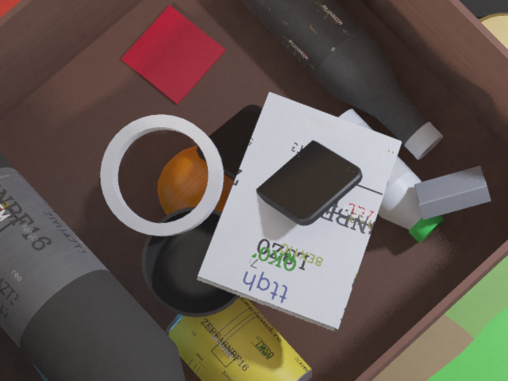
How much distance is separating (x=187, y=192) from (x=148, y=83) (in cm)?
14.3

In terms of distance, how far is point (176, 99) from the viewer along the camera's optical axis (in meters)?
1.211

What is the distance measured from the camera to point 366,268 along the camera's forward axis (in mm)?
1177

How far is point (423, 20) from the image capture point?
3.724 ft

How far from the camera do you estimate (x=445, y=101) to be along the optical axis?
1210mm

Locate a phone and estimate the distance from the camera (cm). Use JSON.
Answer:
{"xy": [294, 180], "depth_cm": 107.4}

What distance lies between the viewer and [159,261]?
1096 millimetres

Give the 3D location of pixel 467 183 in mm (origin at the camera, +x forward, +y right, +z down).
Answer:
(1116, 177, -6)

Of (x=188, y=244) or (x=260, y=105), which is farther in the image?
(x=260, y=105)

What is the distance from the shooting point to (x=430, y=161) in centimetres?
119.8

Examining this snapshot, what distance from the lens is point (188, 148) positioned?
3.949ft

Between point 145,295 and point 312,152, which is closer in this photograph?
point 312,152

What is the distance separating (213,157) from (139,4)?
0.244m

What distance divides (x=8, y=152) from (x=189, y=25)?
0.656 feet

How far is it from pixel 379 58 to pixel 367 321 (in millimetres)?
228

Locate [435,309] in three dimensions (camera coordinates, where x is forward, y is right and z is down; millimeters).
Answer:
(1000, 135, 88)

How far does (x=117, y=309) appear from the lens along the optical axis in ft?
3.208

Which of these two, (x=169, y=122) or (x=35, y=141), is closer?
(x=169, y=122)
